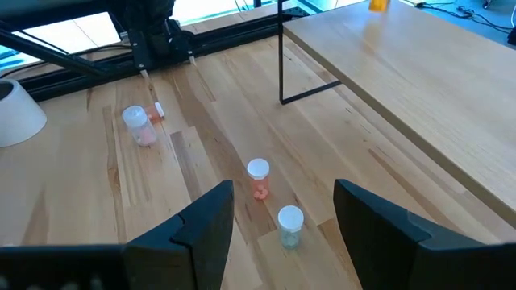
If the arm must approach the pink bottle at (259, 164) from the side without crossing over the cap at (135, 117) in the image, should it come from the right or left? Right.
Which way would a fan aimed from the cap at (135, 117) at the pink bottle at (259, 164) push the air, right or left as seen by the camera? Right.
